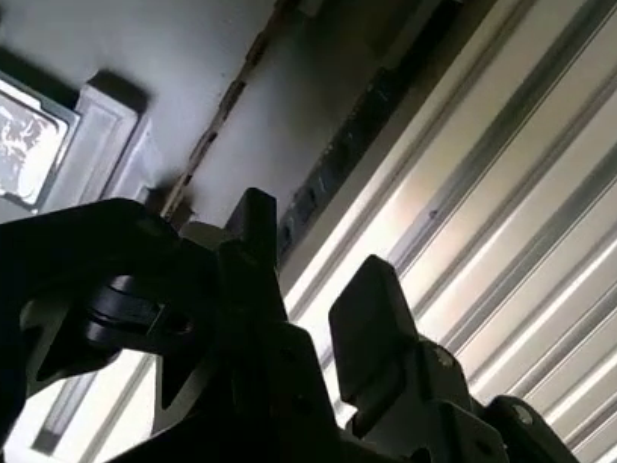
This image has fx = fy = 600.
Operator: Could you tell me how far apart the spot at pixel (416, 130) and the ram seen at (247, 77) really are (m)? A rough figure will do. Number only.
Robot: 0.06
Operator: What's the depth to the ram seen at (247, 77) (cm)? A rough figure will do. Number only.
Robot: 18
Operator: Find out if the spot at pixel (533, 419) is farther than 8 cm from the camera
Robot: Yes
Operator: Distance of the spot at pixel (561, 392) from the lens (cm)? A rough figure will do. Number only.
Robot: 25
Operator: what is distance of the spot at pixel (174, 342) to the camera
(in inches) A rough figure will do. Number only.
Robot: 4
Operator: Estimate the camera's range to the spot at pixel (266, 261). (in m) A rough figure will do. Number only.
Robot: 0.12
